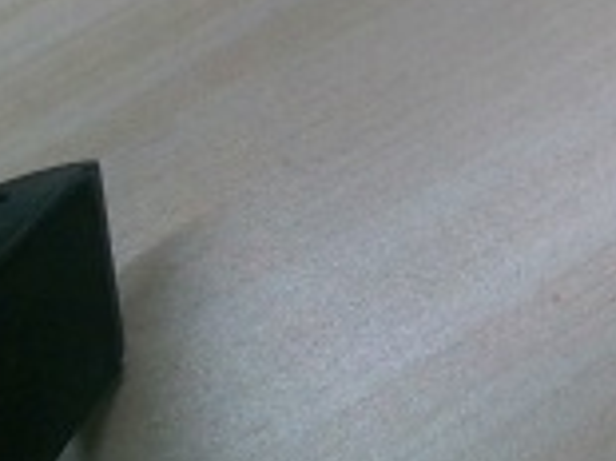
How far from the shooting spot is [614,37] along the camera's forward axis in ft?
0.366

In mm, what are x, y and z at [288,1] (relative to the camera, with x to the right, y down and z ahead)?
(-3, -32, 121)

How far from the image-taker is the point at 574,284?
0.101 m

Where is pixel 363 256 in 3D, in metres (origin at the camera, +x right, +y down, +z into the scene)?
(0.007, 0.003, 0.106)

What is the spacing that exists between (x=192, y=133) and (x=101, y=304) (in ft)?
0.112

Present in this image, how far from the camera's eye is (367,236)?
107 mm

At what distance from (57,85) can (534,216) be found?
2.59 inches

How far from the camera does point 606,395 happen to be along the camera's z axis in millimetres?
96

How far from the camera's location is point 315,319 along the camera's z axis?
4.11 inches

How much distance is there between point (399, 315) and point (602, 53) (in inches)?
1.77

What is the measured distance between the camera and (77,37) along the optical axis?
12.3 cm

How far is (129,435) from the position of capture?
103mm

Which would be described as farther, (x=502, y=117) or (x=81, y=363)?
(x=502, y=117)

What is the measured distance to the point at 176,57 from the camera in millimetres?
120

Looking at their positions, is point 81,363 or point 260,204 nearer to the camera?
point 81,363

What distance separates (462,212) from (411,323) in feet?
0.050

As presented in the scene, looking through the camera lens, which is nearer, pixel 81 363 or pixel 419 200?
pixel 81 363

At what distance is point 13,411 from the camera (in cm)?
7.6

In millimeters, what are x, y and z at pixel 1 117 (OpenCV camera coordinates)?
(-40, -15, 120)

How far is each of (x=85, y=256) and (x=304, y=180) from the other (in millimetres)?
34

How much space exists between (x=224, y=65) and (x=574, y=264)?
53mm
